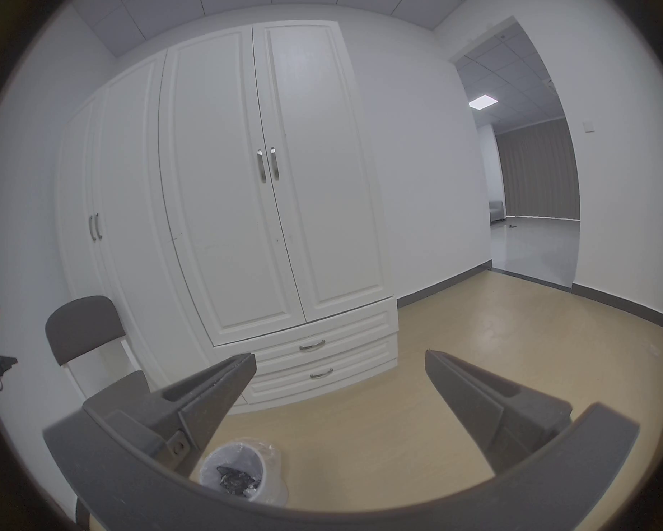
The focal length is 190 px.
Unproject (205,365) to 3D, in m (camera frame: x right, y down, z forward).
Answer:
(-0.546, 0.431, 0.652)

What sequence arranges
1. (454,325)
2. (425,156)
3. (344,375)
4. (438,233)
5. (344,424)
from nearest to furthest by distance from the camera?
1. (344,424)
2. (344,375)
3. (454,325)
4. (425,156)
5. (438,233)

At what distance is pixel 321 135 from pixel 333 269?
49.8 centimetres

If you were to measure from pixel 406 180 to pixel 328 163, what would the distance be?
876 millimetres

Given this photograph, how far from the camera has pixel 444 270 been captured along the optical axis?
152.3cm

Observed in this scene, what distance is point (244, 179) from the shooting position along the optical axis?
0.56 metres

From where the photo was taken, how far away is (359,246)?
709 mm

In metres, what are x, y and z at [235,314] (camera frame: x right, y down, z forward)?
(-0.364, 0.187, 0.648)

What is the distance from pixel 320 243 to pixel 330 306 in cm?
25.3

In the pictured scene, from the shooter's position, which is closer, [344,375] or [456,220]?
[344,375]

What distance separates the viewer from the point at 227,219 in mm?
575

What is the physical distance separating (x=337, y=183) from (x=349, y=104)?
33.2cm

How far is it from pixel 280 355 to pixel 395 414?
1.832ft

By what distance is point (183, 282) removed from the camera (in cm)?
57.5

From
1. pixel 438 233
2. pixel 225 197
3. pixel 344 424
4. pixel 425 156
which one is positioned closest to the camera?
pixel 225 197

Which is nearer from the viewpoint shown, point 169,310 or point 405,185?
point 169,310

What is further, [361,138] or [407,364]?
[407,364]

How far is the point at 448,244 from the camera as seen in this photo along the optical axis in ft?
4.83

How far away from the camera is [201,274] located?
588mm

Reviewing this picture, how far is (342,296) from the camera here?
29.03 inches

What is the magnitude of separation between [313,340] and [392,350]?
0.42 m

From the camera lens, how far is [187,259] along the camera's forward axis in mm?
564

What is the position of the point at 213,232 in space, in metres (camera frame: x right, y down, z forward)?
(-0.405, -0.112, 0.571)
